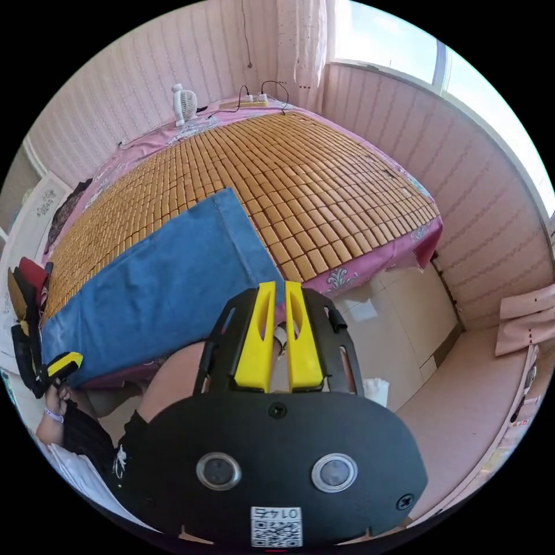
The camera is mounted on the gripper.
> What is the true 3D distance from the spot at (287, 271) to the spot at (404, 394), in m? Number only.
1.005
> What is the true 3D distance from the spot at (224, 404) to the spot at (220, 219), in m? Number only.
0.311
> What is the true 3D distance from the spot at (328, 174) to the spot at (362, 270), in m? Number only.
0.262
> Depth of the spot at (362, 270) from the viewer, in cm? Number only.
30.4
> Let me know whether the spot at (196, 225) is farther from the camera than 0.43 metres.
No.
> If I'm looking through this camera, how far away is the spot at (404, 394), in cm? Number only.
61.3
